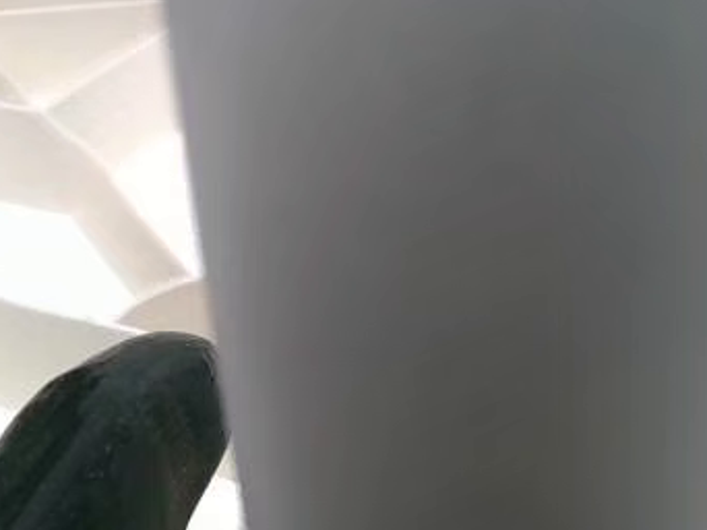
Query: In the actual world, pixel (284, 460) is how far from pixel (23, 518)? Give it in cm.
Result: ~2.2 cm
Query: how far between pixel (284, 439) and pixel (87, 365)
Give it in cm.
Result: ~2.1 cm
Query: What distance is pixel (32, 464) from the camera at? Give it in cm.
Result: ~6.7 cm
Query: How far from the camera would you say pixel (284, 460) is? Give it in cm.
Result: ~7.4 cm
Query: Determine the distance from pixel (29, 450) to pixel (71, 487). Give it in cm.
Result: ~0.5 cm
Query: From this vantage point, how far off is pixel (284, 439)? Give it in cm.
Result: ~7.3 cm
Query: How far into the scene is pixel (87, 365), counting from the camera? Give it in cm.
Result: ~8.0 cm
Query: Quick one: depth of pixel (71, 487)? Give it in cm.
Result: ~6.6 cm
